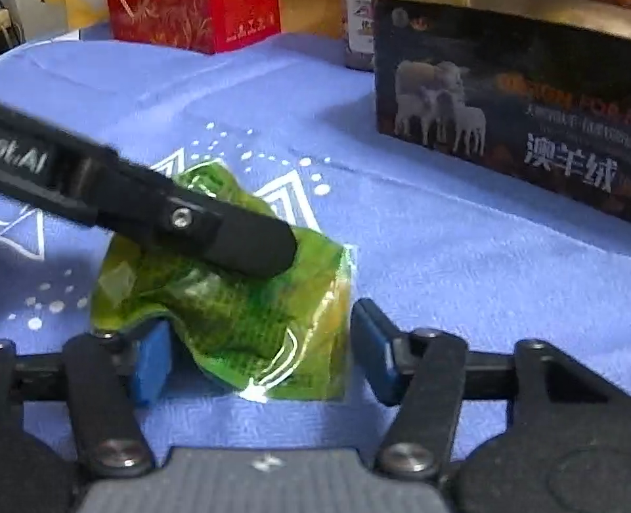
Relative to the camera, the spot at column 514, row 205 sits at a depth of 21.4 cm.
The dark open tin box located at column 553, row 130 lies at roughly 20.6 cm from the camera.
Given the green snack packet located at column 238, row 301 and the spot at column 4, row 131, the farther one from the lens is the green snack packet located at column 238, row 301.
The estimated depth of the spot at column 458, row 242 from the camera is 18.9 cm.
